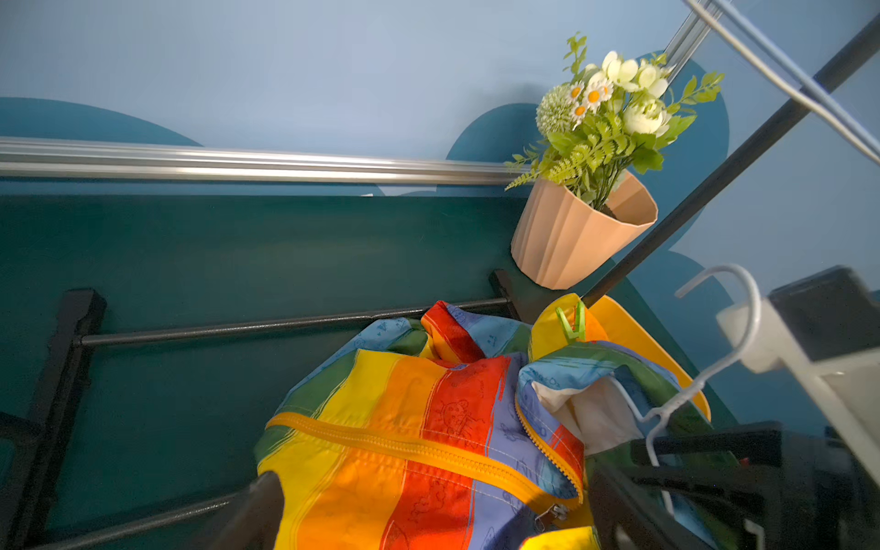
> Does the end effector have to travel left to line up with the lime-green plastic clothespin? Yes or no?
No
> Say the depth of the lime-green plastic clothespin. Give it in meters.
Depth: 0.350 meters.
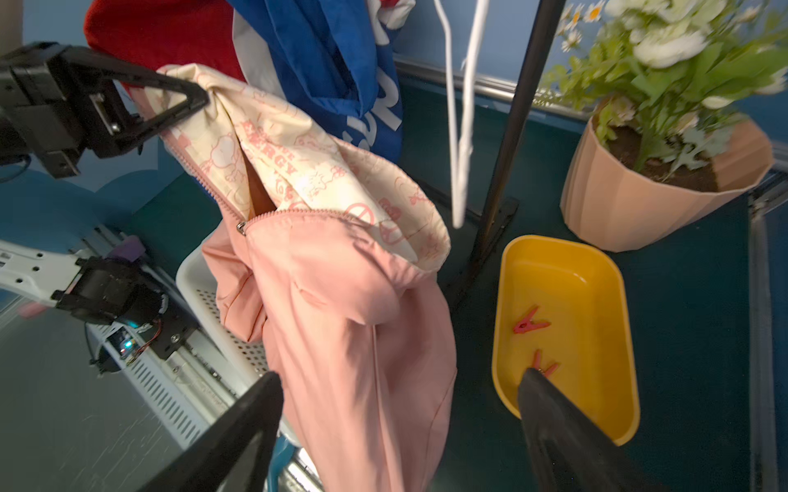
> Does the end effector have to travel left to line up with the red clothespin at (526, 325)? Yes or no?
No
> Say the depth of the red clothespin at (526, 325). Give it in meters.
Depth: 0.437 meters.
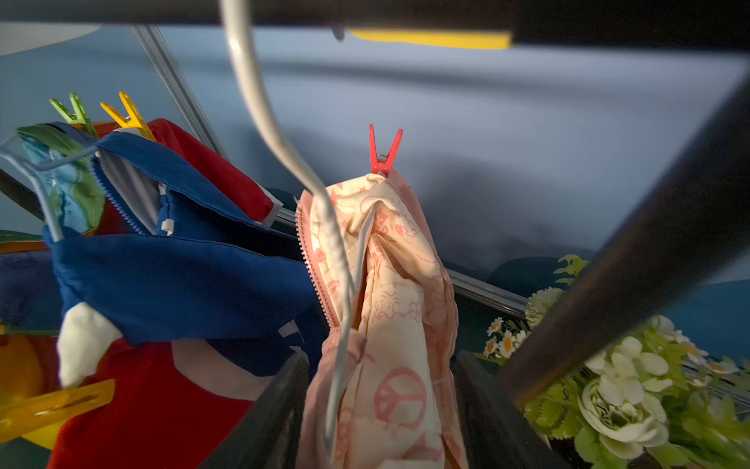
> Does the end effector have to travel left to line up with the clothespin at (134, 121)? Yes or no?
Yes
> Say the depth of the clothespin at (134, 121). Give it in meters.
Depth: 0.303 meters.
